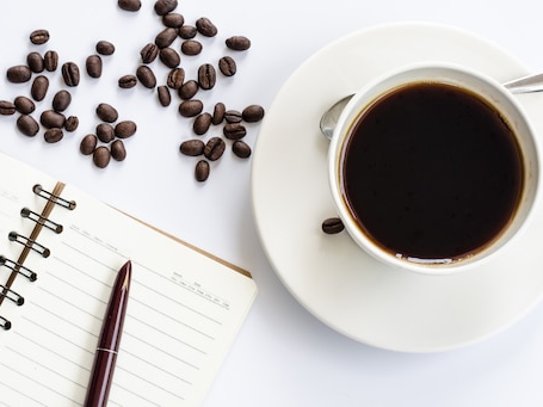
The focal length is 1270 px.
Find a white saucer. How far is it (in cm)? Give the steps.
Pixel: (343, 261)
Edges: (297, 71), (493, 333)
Size in the image = sqrt((493 - 297)**2 + (333 - 71)**2) = 327 px
Actual size ~ 15.2 cm
Depth = focal length * actual size / size in the image = 1270 * 15.2 / 327 = 59.0 cm
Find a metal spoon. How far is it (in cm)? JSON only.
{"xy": [513, 87], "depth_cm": 57.8}
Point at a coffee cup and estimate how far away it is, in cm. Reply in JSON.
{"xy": [437, 168], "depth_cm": 56.0}
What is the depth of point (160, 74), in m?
0.65
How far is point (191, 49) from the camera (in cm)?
64.2
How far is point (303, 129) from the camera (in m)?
0.59
